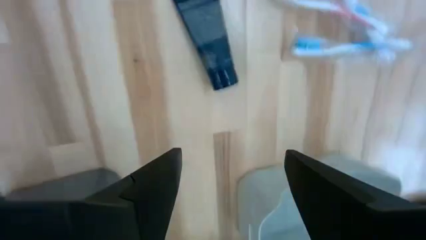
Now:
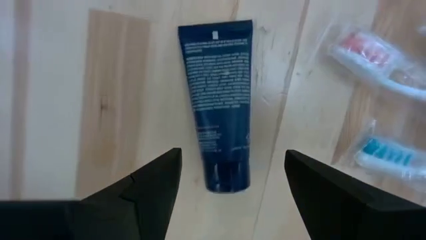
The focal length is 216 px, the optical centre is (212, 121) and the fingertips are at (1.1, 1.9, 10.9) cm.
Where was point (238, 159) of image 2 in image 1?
[228, 66]
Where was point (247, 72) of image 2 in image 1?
[220, 12]
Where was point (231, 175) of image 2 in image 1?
[226, 75]
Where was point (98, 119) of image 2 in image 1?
[133, 70]
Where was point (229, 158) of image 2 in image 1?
[222, 67]
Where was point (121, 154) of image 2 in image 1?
[154, 89]
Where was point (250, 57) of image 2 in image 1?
[219, 2]
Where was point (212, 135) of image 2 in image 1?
[210, 56]
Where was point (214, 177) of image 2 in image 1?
[218, 80]
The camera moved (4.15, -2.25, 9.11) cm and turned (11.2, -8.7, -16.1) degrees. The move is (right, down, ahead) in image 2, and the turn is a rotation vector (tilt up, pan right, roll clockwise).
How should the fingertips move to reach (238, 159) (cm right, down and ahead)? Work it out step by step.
Same point in image 1: (228, 66)
Lens distortion: small
With the camera's turn undone = (228, 66) rotated by (-11.2, 8.7, 16.1) degrees = (269, 119)
Disparity in y = 119 - 159 = -40 px
Pixels from centre = 119 - 121 = -2 px
Depth = (focal length × move down - pixels from centre × move ahead) / disparity = (216 × (-2.25) - (-2) × 9.11) / (-40) = (-486 - (-18.22)) / (-40) = -467.78 / (-40) = 11.7 cm
Right of the camera = (x - centre x) × depth / focal length = (238 - 212) × 11.7 / 216 = 1.4 cm
Down from the camera = (y - centre y) × depth / focal length = (159 - 121) × 11.7 / 216 = 2.1 cm
From the fingertips = (right, down, depth) - fingertips = (1.4, 2.1, 11.7) - (1.1, 1.9, 10.9) = (0.3, 0.2, 0.8) cm
Between the fingers? maybe
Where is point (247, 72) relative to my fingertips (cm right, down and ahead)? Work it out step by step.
Same point in image 1: (220, 12)
Lens distortion: small
With the camera's turn undone = (220, 12) rotated by (-11.2, 8.7, 16.1) degrees = (274, 69)
Disparity in x = 274 - 247 = 27 px
Pixels from centre = 274 - 212 = 62 px
Depth = (focal length × move right - pixels from centre × move ahead) / disparity = (216 × 4.15 - 62 × 9.11) / 27 = (896.4 - 564.82) / 27 = 331.58 / 27 = 12.3 cm
Right of the camera = (x - centre x) × depth / focal length = (247 - 212) × 12.3 / 216 = 2.0 cm
Down from the camera = (y - centre y) × depth / focal length = (72 - 121) × 12.3 / 216 = -2.8 cm
From the fingertips = (right, down, depth) - fingertips = (2.0, -2.8, 12.3) - (1.1, 1.9, 10.9) = (0.9, -4.7, 1.4) cm
Between the fingers? no
